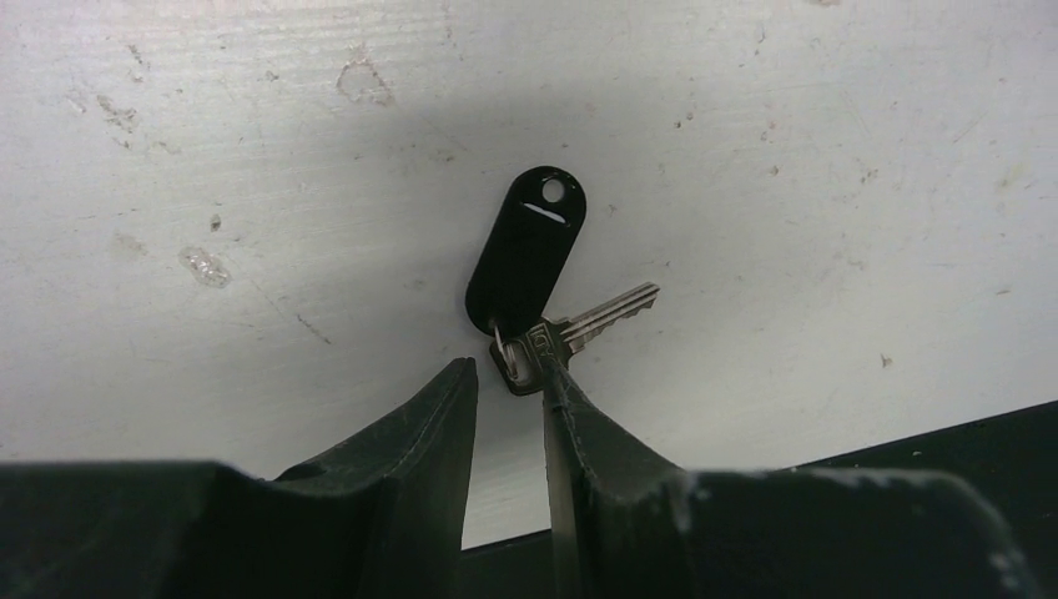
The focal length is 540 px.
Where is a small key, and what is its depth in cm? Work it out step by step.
Position in the image: (557, 340)
Endpoints: (502, 373), (655, 299)
Span in the image = sqrt((655 - 502)**2 + (373 - 299)**2) = 170 px
Physical span ~ 5.1 cm
Depth = focal length * physical span / span in the image = 540 * 5.1 / 170 = 16.2 cm
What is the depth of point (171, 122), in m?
0.120
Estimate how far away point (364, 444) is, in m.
0.085
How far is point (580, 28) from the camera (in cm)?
13.2
